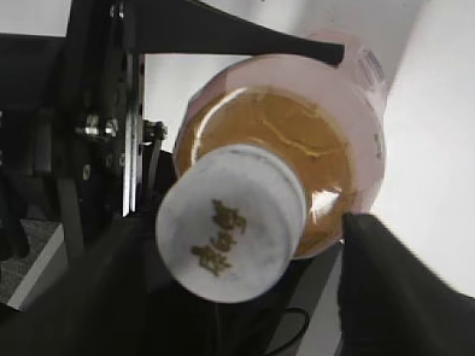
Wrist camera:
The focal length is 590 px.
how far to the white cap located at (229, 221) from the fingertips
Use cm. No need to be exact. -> 1 cm, roughly.
